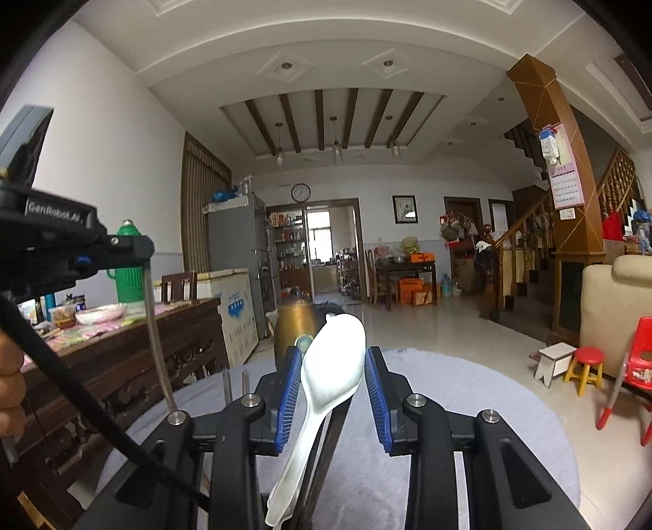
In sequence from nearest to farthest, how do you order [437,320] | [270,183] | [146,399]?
[146,399], [437,320], [270,183]

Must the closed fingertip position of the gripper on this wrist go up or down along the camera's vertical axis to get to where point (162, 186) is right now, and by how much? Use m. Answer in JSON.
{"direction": "up", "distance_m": 0.948}

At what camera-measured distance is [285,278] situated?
446.6cm

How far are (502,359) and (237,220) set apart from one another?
3.059m

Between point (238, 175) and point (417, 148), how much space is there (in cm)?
307.1

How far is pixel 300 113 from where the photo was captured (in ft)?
8.245

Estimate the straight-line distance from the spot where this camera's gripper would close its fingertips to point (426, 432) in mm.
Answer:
71

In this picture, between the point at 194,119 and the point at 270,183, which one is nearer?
the point at 194,119

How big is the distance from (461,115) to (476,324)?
8.983 feet

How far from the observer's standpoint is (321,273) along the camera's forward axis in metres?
4.995

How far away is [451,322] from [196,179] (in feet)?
11.631

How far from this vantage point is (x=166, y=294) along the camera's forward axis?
1323 mm

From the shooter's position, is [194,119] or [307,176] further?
[307,176]

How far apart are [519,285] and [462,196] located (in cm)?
268.8

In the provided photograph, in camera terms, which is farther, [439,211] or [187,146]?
[439,211]

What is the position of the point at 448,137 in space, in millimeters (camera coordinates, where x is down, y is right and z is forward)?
(-2564, 2027, 3380)

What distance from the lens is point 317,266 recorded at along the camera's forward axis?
489.8 centimetres

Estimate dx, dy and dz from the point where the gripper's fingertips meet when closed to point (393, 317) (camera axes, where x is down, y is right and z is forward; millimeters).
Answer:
(394, 881, 3299)

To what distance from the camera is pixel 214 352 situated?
82.4 centimetres

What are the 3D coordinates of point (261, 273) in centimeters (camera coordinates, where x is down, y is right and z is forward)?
(-16.6, -83.5, 294.0)

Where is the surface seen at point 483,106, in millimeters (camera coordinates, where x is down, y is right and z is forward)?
(-2476, 2091, 2270)

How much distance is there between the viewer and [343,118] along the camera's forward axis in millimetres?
2763

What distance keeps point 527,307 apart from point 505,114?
2.815 meters

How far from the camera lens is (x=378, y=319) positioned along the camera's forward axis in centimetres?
344.1

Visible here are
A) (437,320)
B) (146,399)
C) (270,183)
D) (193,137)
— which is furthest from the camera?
(270,183)

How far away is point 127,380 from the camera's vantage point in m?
0.366

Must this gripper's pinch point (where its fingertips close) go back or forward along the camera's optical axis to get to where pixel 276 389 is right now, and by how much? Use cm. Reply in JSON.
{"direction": "back", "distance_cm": 3.9}
